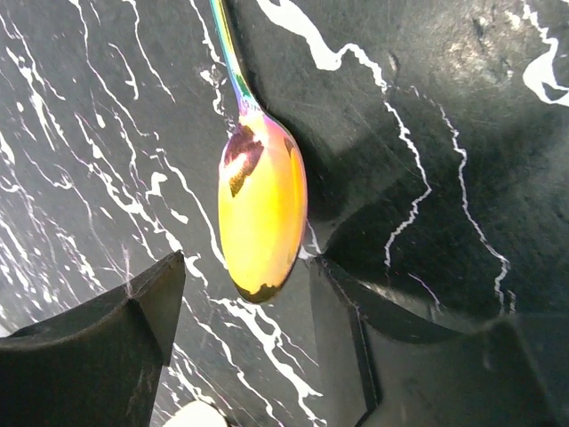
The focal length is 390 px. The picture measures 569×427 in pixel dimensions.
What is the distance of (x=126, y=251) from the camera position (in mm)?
235

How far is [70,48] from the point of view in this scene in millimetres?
191

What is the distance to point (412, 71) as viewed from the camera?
110mm

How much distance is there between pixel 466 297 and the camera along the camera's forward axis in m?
0.126

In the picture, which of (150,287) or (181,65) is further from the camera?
(181,65)

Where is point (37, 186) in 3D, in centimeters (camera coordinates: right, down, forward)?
(-18.2, -2.0, 27.3)

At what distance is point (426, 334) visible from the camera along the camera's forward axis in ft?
0.230

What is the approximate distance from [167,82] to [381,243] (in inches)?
4.34

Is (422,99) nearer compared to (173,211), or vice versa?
(422,99)

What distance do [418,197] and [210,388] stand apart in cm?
18.8

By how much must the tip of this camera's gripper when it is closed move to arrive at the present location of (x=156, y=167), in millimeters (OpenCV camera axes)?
(-48, -42, 40)

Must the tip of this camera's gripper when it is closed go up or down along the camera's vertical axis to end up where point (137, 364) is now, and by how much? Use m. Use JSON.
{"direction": "down", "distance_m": 0.018}

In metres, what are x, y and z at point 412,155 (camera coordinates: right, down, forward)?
(0.038, -0.018, 0.118)

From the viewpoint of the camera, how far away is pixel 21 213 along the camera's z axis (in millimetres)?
310

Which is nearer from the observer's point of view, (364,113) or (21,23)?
(364,113)

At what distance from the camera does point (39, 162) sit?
0.845 ft

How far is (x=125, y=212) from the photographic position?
0.720ft

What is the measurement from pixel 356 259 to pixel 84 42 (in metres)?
0.165

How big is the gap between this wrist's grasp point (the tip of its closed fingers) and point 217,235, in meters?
0.038

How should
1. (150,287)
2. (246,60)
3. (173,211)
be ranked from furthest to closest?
(173,211) > (246,60) > (150,287)

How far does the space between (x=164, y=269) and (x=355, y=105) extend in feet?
0.261

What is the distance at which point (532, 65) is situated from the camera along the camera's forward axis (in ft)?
0.312

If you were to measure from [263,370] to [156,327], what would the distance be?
108 millimetres

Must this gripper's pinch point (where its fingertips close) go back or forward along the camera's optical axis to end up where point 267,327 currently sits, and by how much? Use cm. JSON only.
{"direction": "forward", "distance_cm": 3.9}

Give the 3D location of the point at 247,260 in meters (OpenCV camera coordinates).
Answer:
(-0.013, 0.016, 0.131)

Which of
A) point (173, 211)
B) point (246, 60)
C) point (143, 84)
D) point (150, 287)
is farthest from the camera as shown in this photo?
point (173, 211)

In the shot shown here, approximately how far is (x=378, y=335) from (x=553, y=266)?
7.0 centimetres
